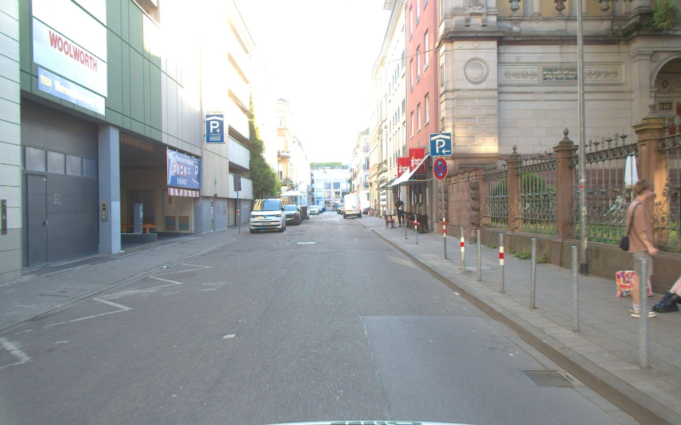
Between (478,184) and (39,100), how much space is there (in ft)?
43.2

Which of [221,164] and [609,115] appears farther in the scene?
[221,164]

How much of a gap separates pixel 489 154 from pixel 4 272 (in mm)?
18456

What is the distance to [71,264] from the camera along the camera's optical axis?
14.6 metres

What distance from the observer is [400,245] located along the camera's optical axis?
67.6 feet

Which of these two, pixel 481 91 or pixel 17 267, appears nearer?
pixel 17 267

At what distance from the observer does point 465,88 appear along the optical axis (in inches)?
954

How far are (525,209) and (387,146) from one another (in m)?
37.1

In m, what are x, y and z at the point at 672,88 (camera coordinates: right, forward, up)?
(14.65, 25.73, 5.17)

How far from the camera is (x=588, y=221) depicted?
1152cm

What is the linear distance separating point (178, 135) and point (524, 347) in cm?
2225

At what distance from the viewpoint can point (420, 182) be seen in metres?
31.9

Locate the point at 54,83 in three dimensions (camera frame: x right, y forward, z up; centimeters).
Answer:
(-730, 1431, 300)

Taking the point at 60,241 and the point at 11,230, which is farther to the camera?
the point at 60,241

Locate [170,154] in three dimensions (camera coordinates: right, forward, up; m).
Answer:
(-7.60, 24.75, 2.26)

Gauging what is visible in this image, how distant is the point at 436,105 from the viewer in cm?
2633

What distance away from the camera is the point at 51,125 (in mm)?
15173

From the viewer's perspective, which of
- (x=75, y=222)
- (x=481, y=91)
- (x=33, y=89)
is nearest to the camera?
(x=33, y=89)

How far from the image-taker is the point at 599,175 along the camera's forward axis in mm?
10999

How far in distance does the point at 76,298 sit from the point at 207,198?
2200cm

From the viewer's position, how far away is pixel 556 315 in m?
7.34

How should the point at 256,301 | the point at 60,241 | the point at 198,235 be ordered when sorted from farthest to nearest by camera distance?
1. the point at 198,235
2. the point at 60,241
3. the point at 256,301

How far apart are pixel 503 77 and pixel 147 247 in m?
16.2
